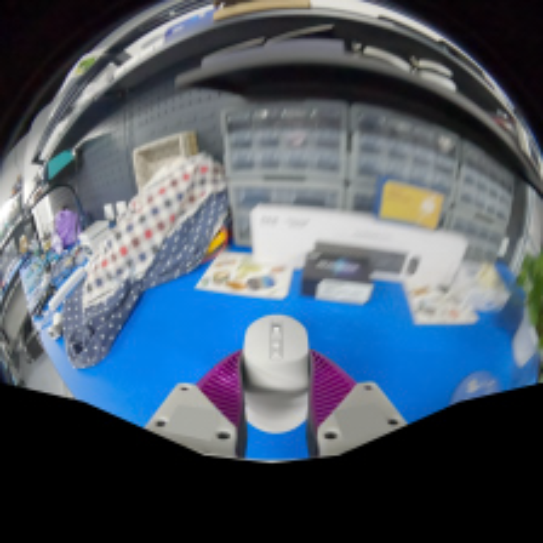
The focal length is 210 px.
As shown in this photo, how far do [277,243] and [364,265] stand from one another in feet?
0.653

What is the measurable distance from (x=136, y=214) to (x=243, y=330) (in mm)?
360

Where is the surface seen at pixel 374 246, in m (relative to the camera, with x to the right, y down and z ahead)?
(0.221, -0.053, 0.418)

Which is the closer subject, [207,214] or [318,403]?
[318,403]

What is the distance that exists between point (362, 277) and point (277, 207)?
24.3 centimetres

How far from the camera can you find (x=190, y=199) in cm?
51.5

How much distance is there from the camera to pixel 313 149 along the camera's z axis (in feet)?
1.296

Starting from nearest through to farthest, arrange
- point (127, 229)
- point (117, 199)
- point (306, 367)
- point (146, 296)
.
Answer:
1. point (306, 367)
2. point (127, 229)
3. point (146, 296)
4. point (117, 199)

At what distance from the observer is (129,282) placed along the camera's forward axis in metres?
0.420

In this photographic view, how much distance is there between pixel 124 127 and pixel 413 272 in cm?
119.8

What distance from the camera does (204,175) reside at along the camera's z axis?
0.512 meters

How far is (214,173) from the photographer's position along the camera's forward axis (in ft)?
1.725

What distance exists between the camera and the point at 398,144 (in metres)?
0.327

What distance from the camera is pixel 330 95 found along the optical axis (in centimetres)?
40.7

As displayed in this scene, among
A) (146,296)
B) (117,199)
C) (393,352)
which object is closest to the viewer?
(393,352)

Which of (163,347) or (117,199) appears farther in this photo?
(117,199)

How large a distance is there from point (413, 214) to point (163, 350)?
54.9 centimetres

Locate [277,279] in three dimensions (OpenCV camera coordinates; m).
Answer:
(0.012, 0.020, 0.472)

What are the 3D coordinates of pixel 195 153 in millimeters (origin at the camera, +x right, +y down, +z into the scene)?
(-252, -383, 586)

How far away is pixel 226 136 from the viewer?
1.365 feet

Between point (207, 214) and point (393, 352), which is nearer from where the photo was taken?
point (393, 352)

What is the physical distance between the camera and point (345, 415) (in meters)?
0.072

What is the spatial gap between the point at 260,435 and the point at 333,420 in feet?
0.714
